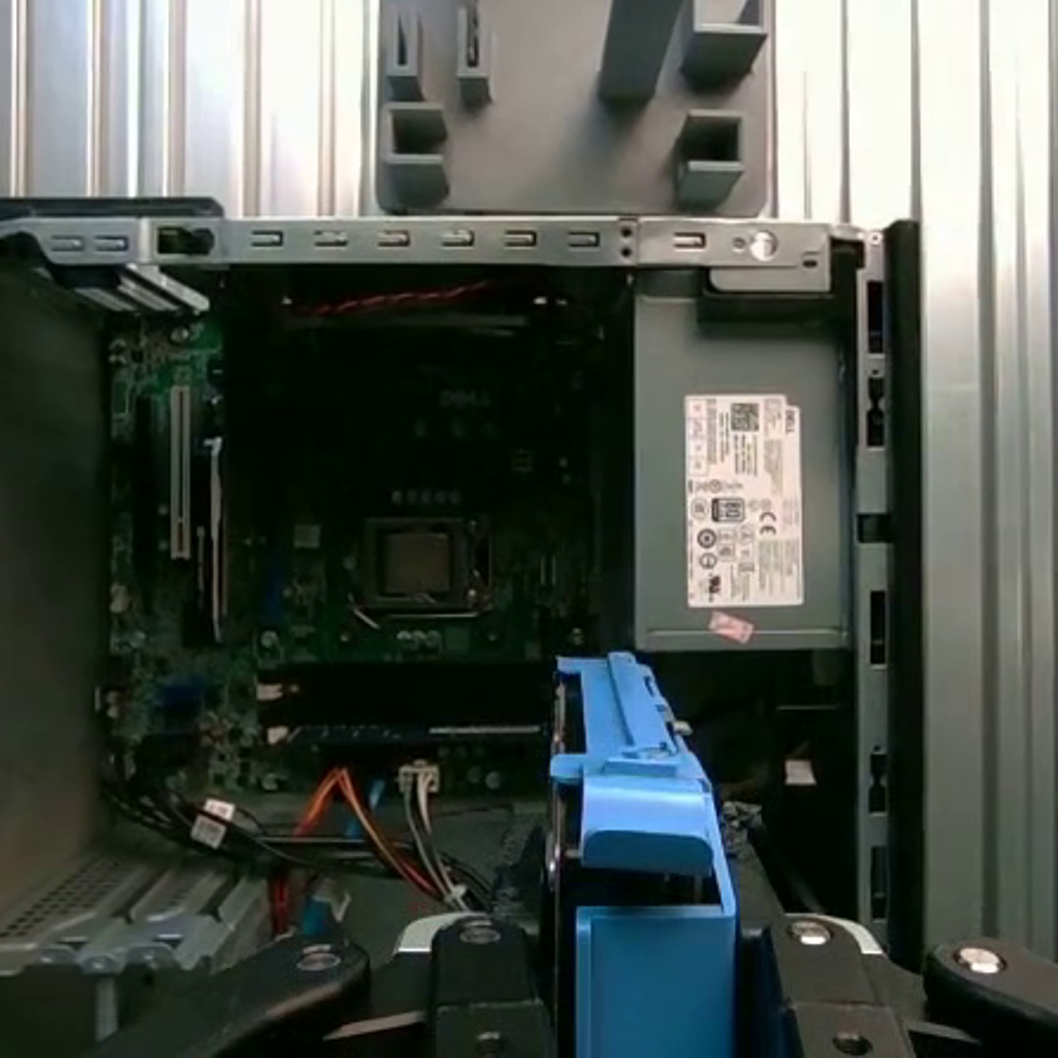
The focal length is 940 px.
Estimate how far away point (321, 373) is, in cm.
47.6
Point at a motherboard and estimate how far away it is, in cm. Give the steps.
Location: (357, 501)
Endpoints: (112, 544), (594, 544)
Span in pixels = 594 - 112 = 482 px
Physical span ≈ 24.4 cm
Distance = focal length * physical span / span in pixels = 940 * 24.4 / 482 = 47.6 cm
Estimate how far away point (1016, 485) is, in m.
0.51
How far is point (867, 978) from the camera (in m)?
0.10
